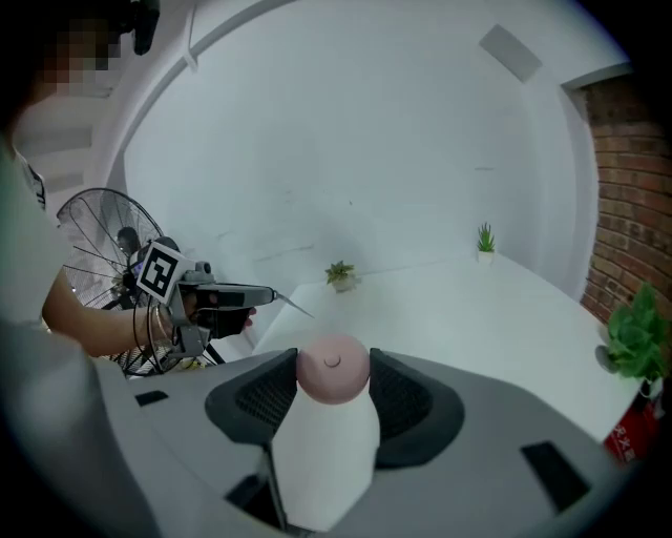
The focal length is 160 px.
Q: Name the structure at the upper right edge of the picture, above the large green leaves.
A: A brick wall
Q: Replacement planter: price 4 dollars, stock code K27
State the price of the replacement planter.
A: 4 dollars
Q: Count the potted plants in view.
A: Three
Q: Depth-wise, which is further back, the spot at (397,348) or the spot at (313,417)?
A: The spot at (397,348).
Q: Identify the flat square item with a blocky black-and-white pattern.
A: It is a printed visual tracking marker.
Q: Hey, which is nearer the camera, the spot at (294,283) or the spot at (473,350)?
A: The spot at (473,350).
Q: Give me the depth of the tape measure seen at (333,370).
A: 10.4 cm.
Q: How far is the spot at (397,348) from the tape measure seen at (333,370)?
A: 20.3 cm.
